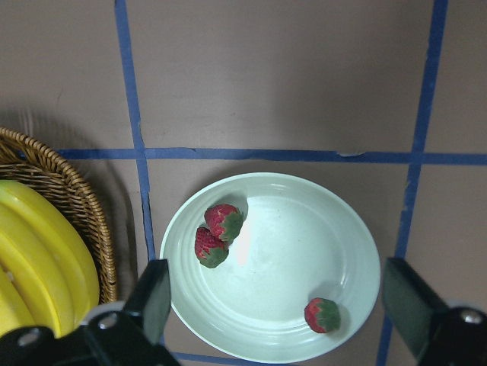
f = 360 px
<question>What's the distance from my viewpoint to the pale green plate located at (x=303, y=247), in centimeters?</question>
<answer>Depth: 32.8 centimeters.</answer>
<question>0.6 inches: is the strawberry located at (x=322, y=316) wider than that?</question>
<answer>yep</answer>
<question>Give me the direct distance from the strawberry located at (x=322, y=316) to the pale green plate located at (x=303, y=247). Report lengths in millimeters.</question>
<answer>I'd say 62 millimeters.</answer>
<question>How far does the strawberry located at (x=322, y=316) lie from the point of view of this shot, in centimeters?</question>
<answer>It's 31.7 centimeters away.</answer>
